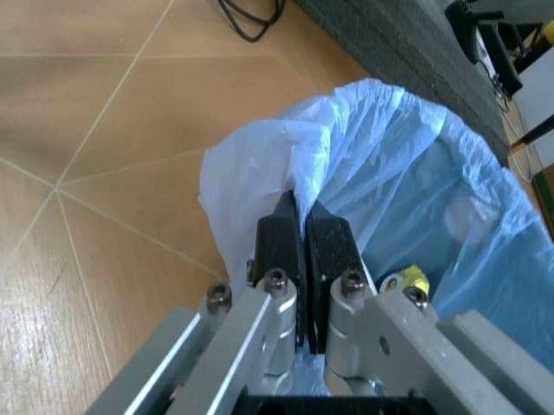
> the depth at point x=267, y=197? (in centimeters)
13.0 cm
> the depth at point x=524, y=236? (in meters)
0.191 m
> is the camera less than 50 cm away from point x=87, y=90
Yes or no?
yes
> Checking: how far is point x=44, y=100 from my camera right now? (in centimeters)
33.5 cm
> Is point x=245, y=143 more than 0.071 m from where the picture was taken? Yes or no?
yes
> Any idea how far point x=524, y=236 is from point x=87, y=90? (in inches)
18.5 in
